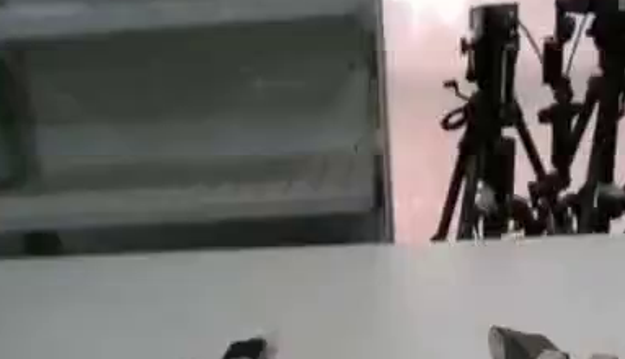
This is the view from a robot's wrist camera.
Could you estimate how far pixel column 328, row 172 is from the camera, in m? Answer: About 1.22 m.
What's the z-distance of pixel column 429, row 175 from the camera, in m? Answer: About 1.40 m.
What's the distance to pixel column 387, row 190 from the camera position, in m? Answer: About 0.94 m.
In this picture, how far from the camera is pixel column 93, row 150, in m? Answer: About 1.49 m.
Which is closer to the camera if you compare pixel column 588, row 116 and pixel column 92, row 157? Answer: Pixel column 588, row 116.
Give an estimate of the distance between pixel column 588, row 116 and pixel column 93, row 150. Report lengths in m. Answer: About 1.21 m.
